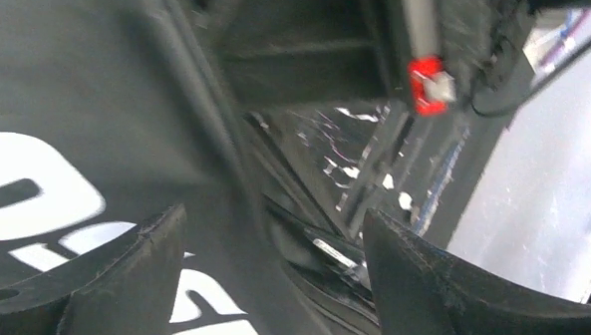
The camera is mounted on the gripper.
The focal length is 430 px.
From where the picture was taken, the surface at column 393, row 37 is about 0.114 m away.
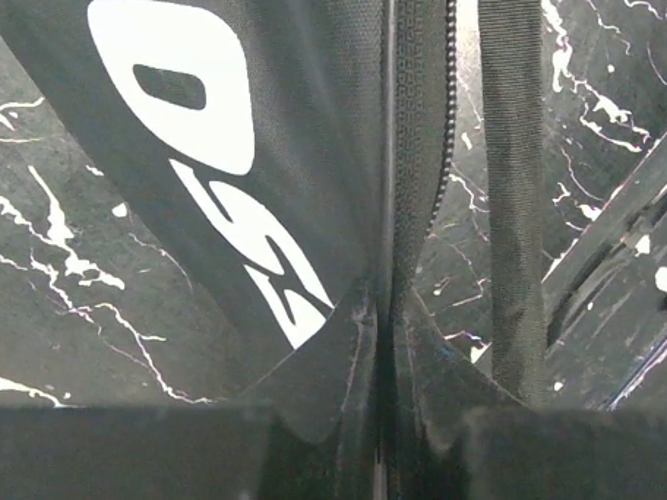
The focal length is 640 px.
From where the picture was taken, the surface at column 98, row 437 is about 0.034 m away.
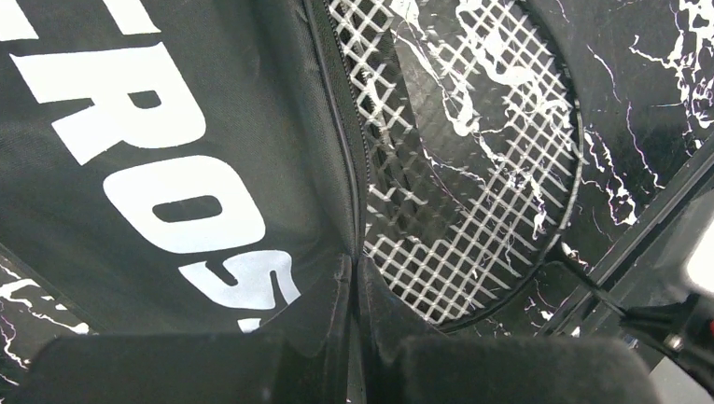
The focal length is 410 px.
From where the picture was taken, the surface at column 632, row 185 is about 0.318 m away.
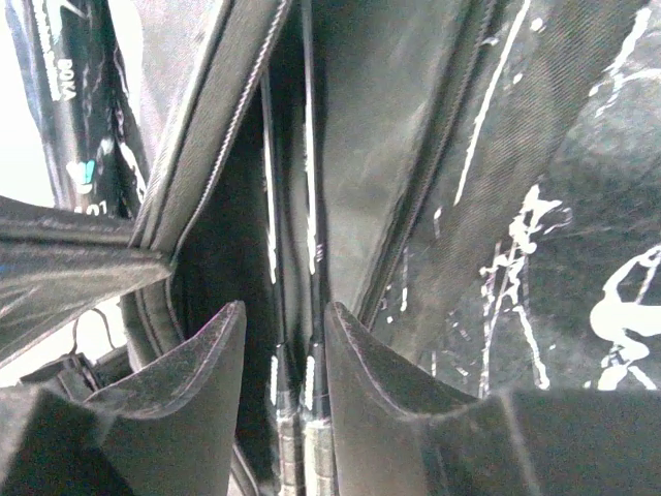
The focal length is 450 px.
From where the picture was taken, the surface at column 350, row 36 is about 0.159 m away.
